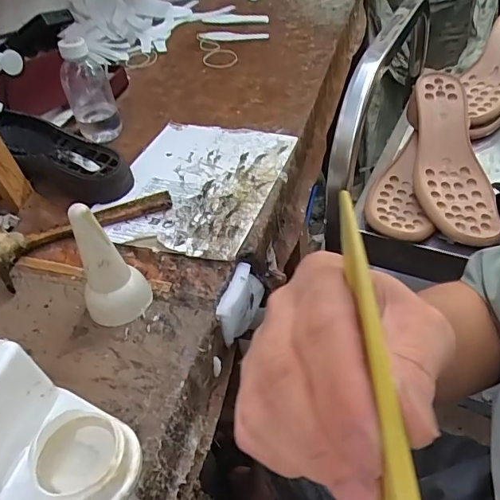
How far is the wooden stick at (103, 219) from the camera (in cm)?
60.3
